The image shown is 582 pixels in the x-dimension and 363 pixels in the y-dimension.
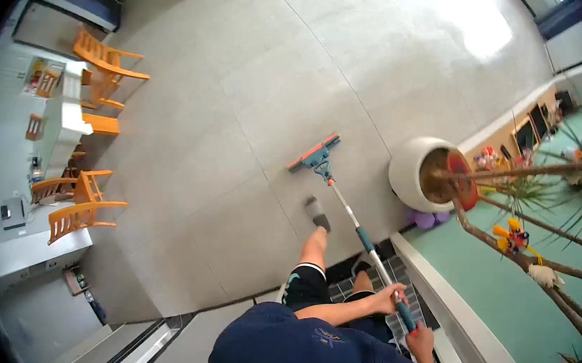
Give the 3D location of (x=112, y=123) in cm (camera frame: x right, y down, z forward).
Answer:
(-189.6, -62.2, 167.1)

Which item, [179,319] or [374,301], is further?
[179,319]

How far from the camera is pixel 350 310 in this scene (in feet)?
1.60

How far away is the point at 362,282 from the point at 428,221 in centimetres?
53.0

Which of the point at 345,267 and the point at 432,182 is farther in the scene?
the point at 345,267

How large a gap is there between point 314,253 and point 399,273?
2.962 feet

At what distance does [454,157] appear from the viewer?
2.236ft

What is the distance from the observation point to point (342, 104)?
132.7cm

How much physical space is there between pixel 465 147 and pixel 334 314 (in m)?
1.31

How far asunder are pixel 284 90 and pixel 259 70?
9.89 inches

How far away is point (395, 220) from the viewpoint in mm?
1269

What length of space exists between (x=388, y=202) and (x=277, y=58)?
1.23 meters

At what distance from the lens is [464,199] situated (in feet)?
2.12

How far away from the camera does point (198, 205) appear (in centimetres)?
164.6

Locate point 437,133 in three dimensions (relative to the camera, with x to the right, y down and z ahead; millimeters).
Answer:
(945, -316, 1161)

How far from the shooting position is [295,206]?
1509mm

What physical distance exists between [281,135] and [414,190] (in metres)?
0.90

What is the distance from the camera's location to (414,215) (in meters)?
1.12

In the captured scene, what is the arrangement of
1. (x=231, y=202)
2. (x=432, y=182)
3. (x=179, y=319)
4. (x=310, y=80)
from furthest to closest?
(x=179, y=319)
(x=231, y=202)
(x=310, y=80)
(x=432, y=182)

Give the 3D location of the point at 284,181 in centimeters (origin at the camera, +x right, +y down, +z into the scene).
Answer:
(-4.5, 0.0, 147.7)

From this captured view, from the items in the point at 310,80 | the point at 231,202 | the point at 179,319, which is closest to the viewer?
the point at 310,80

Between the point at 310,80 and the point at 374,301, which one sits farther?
the point at 310,80

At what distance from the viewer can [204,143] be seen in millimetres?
1550
